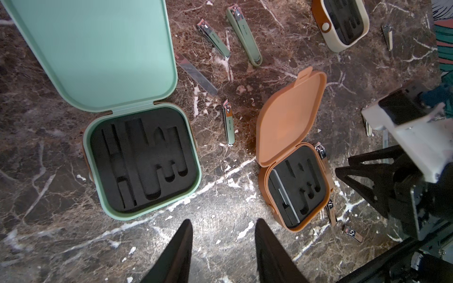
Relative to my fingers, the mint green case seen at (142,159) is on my left.
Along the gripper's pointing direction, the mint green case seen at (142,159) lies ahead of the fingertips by 0.09 m.
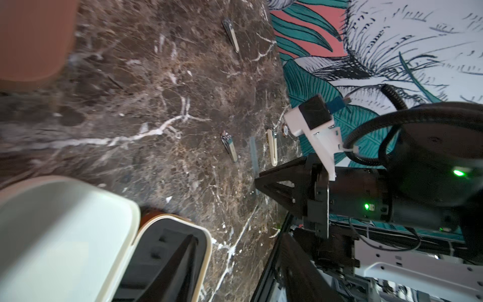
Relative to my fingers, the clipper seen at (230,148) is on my left.
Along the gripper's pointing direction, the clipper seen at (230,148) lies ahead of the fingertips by 0.20 m.
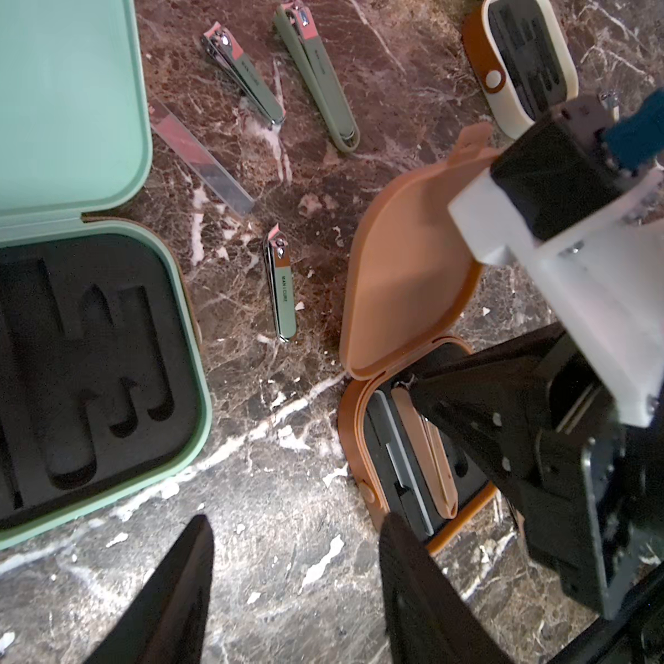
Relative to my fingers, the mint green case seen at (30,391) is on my left.
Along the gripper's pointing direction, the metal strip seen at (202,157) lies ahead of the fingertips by 0.15 m.
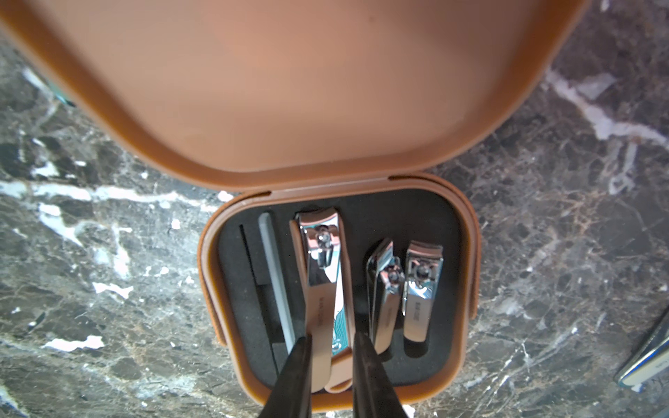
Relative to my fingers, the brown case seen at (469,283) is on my right.
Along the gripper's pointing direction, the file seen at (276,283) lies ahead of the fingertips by 0.01 m.
